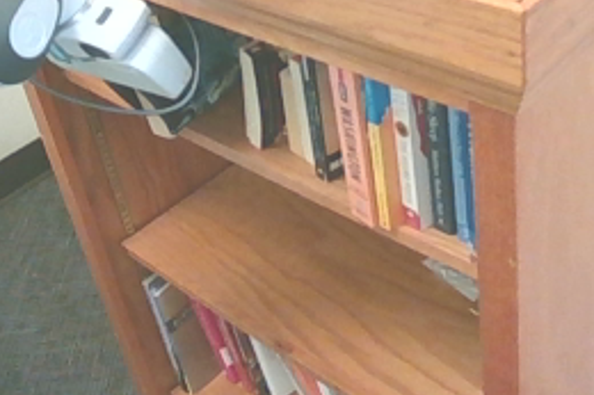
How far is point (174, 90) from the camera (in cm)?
89.3
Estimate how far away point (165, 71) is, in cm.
88.1
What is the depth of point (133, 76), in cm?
91.0
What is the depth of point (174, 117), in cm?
102.0
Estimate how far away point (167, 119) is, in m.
1.01
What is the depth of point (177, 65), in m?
0.89
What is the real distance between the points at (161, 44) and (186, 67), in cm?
3.9
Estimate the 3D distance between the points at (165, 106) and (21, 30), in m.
0.26
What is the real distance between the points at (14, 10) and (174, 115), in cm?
29.6
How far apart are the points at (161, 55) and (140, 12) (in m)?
0.05
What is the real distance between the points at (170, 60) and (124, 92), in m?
0.14
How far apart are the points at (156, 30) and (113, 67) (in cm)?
7.7
